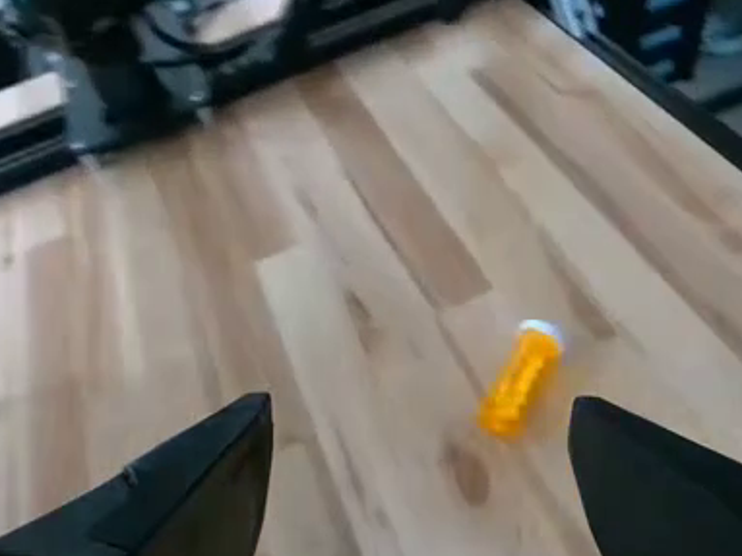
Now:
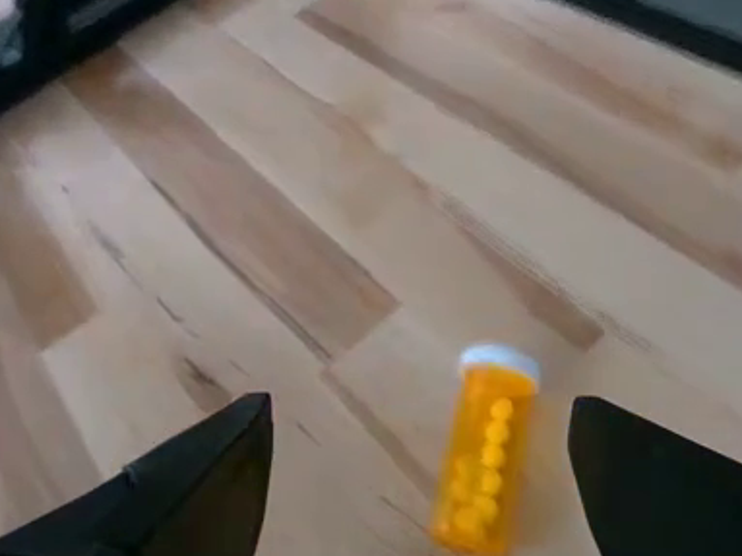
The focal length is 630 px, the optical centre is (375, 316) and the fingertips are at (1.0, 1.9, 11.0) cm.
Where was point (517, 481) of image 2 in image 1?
[536, 402]
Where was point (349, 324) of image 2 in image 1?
[456, 292]
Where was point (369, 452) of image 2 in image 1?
[451, 369]
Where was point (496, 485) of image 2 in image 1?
[522, 401]
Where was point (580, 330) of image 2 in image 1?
[601, 329]
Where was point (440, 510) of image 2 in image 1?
[484, 408]
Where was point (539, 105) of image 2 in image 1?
[624, 182]
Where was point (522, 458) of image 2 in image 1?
[542, 390]
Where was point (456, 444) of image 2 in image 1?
[503, 374]
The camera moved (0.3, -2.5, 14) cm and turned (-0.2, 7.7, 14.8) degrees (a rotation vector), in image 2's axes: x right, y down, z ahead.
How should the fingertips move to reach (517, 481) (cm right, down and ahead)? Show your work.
Same point in image 1: (536, 402)
Lens distortion: small
With the camera's turn undone = (536, 402) rotated by (0.2, -7.7, -14.8) degrees = (465, 365)
Disparity in y = 365 - 481 = -116 px
Pixels from centre = 365 - 316 = 49 px
Depth = (focal length × move down - pixels from centre × move ahead) / disparity = (630 × (-2.5) - 49 × 14) / (-116) = (-1575 - 686) / (-116) = -2261 / (-116) = 19.5 cm
Right of the camera = (x - centre x) × depth / focal length = (517 - 375) × 19.5 / 630 = 4.4 cm
Down from the camera = (y - centre y) × depth / focal length = (481 - 316) × 19.5 / 630 = 5.1 cm
Offset = (right, down, depth) - fingertips = (4.4, 5.1, 19.5) - (1.0, 1.9, 11.0) = (3.4, 3.2, 8.5) cm
If I closed now, would that point be between the fingertips? no
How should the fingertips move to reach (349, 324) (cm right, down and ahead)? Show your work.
Same point in image 1: (456, 292)
Lens distortion: small
With the camera's turn undone = (456, 292) rotated by (0.2, -7.7, -14.8) degrees = (363, 281)
Disparity in y = 281 - 324 = -43 px
Pixels from centre = 281 - 316 = -35 px
Depth = (focal length × move down - pixels from centre × move ahead) / disparity = (630 × (-2.5) - (-35) × 14) / (-43) = (-1575 - (-490)) / (-43) = -1085 / (-43) = 25.2 cm
Right of the camera = (x - centre x) × depth / focal length = (349 - 375) × 25.2 / 630 = -1.0 cm
Down from the camera = (y - centre y) × depth / focal length = (324 - 316) × 25.2 / 630 = 0.3 cm
Offset = (right, down, depth) - fingertips = (-1.0, 0.3, 25.2) - (1.0, 1.9, 11.0) = (-2.0, -1.6, 14.2) cm
If I closed now, would that point be between the fingertips? no
